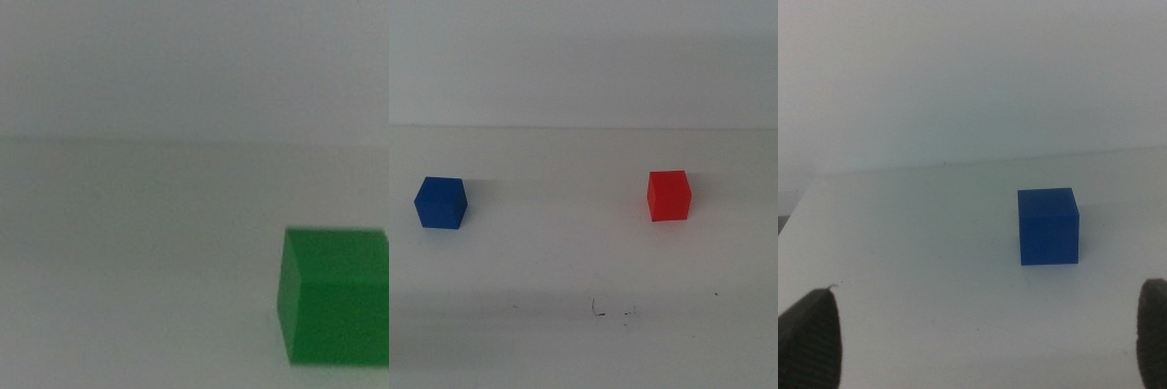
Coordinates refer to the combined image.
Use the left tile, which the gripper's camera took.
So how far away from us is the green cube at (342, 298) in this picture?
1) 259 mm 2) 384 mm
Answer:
2
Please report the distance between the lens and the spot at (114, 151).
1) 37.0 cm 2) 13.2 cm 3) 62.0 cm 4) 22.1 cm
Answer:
3
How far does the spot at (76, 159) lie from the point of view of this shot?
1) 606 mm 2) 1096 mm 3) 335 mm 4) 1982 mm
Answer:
1
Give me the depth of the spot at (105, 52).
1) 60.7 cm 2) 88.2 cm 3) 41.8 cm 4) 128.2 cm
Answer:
1
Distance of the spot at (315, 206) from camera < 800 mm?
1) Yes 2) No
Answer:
1
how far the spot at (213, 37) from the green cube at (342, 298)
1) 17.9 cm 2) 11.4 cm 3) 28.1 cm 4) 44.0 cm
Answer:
3
